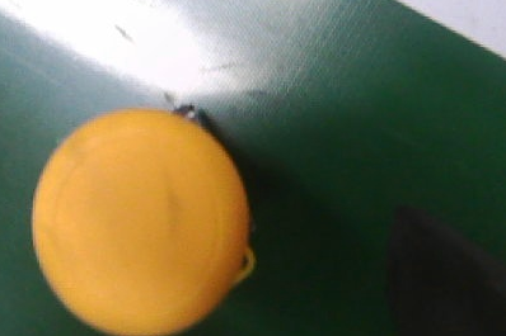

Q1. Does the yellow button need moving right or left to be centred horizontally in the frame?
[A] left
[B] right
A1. B

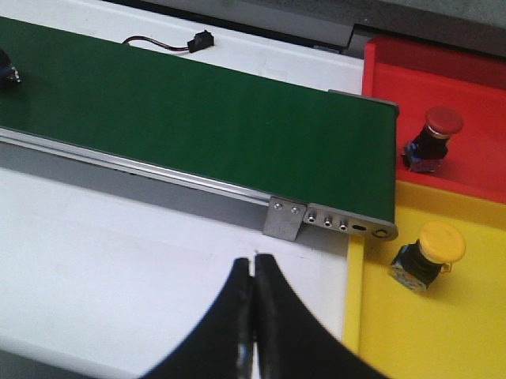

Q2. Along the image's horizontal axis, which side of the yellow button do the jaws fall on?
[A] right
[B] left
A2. B

